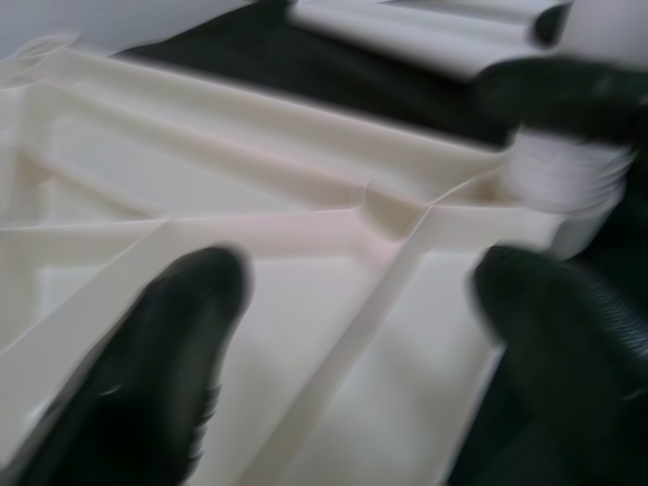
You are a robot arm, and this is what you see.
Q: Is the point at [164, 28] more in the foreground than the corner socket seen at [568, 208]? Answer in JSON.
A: {"estimate": false}
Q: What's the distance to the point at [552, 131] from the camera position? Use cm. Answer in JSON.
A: {"estimate_cm": 16}
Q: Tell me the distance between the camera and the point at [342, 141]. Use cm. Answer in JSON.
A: {"estimate_cm": 29}
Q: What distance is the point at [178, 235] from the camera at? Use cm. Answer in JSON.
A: {"estimate_cm": 22}
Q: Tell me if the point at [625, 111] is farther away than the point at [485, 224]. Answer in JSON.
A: {"estimate": false}
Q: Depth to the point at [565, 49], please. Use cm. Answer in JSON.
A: {"estimate_cm": 16}
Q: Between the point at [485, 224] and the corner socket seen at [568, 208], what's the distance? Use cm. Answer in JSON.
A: {"estimate_cm": 4}
